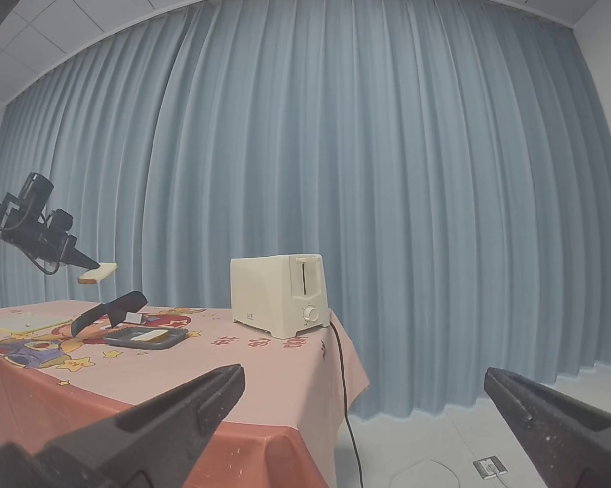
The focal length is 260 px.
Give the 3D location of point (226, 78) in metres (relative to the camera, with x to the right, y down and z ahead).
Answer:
(-0.522, -0.998, 1.430)

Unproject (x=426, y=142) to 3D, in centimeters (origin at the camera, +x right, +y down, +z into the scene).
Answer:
(62.2, -54.9, 120.9)

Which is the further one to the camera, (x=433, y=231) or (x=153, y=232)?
(x=153, y=232)

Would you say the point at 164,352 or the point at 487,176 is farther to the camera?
the point at 487,176

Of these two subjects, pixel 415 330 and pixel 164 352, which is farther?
pixel 415 330

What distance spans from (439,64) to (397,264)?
1250mm

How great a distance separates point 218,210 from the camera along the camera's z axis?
54.39 inches

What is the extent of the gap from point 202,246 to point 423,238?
116.5 cm

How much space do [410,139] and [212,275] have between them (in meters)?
1.27

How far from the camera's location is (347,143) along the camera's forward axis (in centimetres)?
129.6

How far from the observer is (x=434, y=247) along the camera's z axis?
46.59 inches

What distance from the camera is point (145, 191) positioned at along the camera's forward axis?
1.47 metres

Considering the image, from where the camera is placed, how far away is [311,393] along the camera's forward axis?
0.972 feet

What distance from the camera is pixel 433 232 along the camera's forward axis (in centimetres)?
118.6

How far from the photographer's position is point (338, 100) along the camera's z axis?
1.32 metres

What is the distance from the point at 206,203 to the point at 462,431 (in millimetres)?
1785

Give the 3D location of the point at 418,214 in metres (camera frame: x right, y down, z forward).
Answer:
(0.569, -0.155, 1.218)

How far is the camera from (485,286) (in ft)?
3.74

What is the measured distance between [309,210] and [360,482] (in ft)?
4.11

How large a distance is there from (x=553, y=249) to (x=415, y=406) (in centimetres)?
122.8

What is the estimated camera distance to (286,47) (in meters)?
1.39
